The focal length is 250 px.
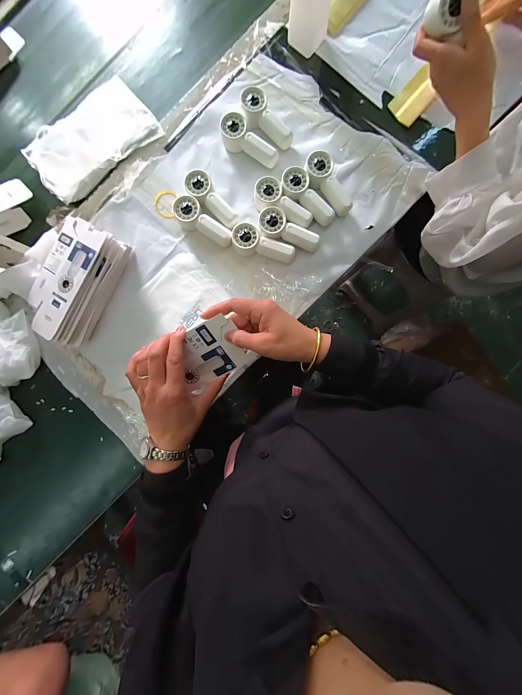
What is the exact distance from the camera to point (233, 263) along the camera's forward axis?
454mm

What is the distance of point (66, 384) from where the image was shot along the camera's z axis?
468 mm

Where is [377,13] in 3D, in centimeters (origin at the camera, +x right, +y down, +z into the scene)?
(21.1, -60.8, 45.8)

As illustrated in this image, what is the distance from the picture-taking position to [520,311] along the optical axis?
111.2cm

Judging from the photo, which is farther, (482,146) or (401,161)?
(401,161)

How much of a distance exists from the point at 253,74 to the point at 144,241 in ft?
1.206

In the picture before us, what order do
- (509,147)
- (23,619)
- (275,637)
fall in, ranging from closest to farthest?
(275,637), (509,147), (23,619)

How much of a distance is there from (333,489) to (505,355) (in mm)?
1409

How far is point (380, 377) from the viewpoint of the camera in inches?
13.05

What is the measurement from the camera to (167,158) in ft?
1.535

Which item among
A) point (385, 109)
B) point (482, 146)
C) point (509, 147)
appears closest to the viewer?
point (482, 146)

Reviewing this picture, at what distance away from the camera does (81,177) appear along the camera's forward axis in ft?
1.513

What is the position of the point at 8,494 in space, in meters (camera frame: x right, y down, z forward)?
(-0.479, 0.280, 0.478)

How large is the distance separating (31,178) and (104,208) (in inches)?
6.07

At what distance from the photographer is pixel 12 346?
0.444 metres

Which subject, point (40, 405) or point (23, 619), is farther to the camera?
point (23, 619)

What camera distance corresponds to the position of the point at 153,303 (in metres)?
0.462

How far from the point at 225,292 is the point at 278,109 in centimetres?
34.9

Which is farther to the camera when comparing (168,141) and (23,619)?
(23,619)

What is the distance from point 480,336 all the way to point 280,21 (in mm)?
1340

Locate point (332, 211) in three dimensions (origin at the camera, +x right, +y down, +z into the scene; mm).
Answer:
(122, -231, 425)

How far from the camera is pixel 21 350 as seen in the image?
0.446 metres

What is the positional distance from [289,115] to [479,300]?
1158mm
